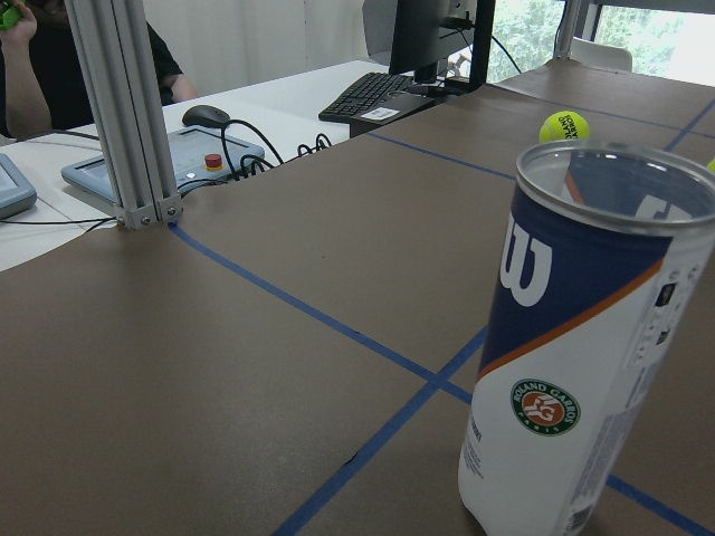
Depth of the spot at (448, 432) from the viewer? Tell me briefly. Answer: The spot at (448, 432) appears at a camera distance of 35.4 cm.
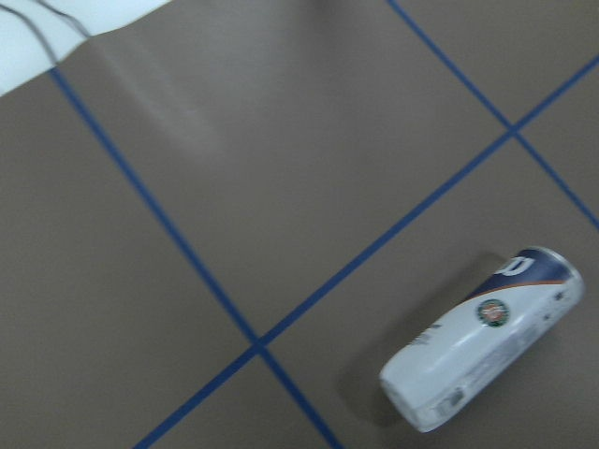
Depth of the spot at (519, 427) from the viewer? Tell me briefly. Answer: The spot at (519, 427) appears at a camera distance of 45.9 cm.
